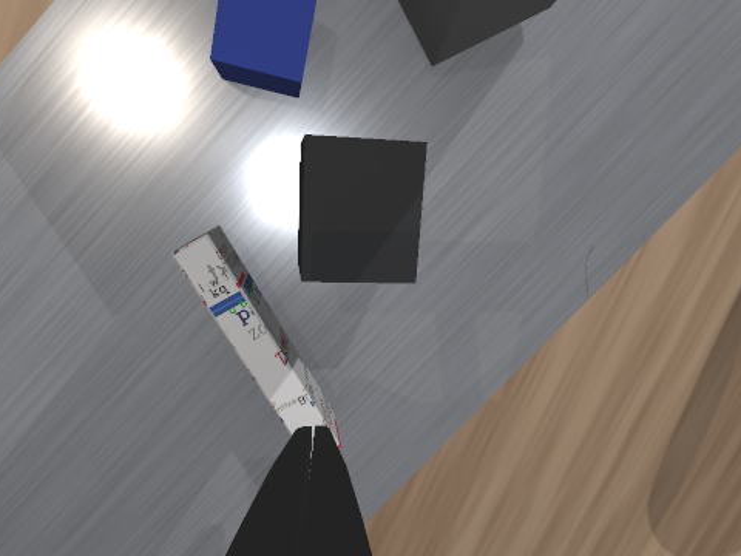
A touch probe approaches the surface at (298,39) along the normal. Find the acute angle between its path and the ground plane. approx. 90 deg
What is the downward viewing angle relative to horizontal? approx. 73 deg
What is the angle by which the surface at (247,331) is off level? approx. 0 deg
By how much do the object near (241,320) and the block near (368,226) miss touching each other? approx. 1.8 cm
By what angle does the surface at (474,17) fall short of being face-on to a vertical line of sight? approx. 75 deg
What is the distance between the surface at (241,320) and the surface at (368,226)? approx. 4.9 cm
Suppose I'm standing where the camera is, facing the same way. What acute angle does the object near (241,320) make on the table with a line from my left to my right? approx. 63 deg
